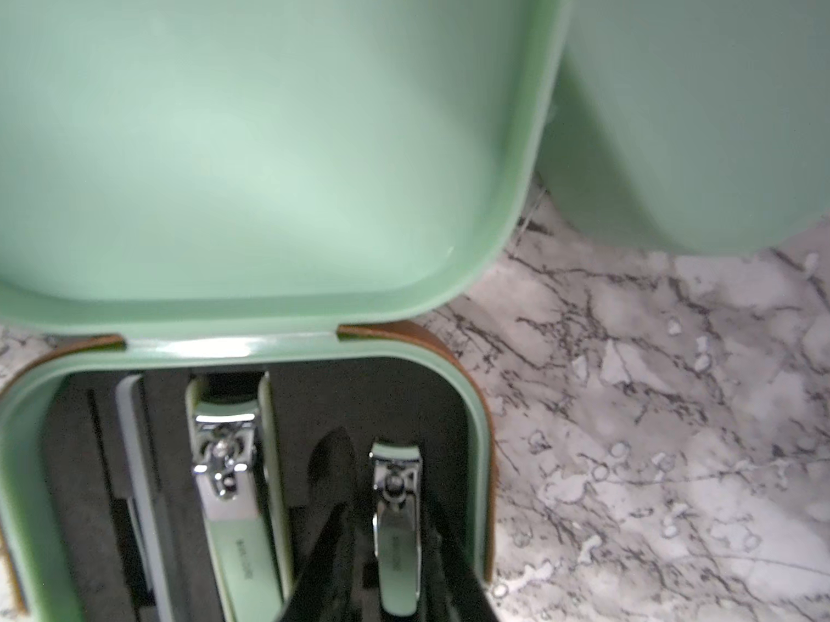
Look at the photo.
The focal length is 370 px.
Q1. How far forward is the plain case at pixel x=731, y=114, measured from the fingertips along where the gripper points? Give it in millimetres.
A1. 14mm

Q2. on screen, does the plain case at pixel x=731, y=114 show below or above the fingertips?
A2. above

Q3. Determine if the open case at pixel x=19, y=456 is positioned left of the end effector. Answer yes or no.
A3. yes

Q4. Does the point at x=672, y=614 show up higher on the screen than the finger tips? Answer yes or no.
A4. no

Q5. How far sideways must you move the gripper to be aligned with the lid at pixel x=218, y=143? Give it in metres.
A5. left: 0.025m

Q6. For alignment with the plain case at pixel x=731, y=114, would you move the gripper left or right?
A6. right

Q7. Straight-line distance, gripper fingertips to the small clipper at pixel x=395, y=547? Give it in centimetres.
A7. 0.5cm

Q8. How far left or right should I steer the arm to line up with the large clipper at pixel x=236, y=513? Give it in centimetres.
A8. left: 3.7cm

